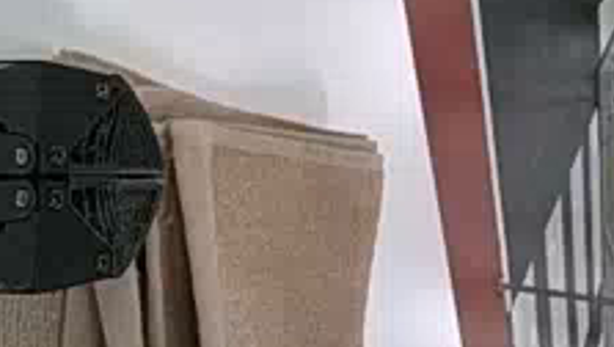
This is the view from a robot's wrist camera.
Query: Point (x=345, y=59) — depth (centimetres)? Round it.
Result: 41 cm
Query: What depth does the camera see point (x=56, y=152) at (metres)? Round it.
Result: 0.18 m
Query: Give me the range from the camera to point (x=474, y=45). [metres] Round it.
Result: 2.84 m
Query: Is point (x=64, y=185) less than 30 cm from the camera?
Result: Yes
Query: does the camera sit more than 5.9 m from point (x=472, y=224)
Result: No
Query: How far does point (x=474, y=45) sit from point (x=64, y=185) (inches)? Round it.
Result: 113 in
